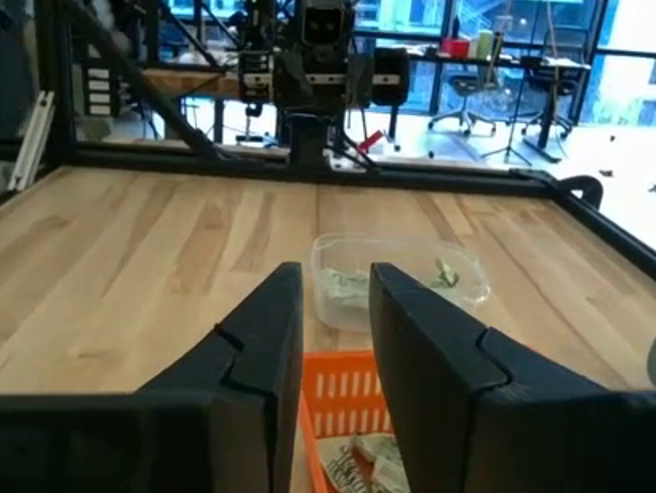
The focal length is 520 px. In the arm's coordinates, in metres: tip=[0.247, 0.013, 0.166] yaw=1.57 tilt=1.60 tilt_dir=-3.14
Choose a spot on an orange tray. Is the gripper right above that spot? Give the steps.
Orange tray: at (340, 388)
Going straight down, the gripper lands: below the image
Gap right in the image ≈ 0.018 m
Gap up in the image ≈ 0.151 m
Image right, in the arm's axes = (cos(yaw), sin(yaw)) = (cos(1.57), sin(1.57)) = (0.001, 1.000)
Image up, in the arm's axes = (-sin(yaw), cos(yaw)) = (-1.000, 0.001)
Move = gap right · image right + gap up · image up = 0.018 · (0.001, 1.000) + 0.151 · (-1.000, 0.001) = (-0.151, 0.018) m
Goal = tip + move = (0.247, 0.013) + (-0.151, 0.018) = (0.096, 0.031) m
Length of the move = √((-0.151)² + 0.018²) = 0.152 m
Lined up (within 0.02 m)? 0.152 ≥ 0.02, so no
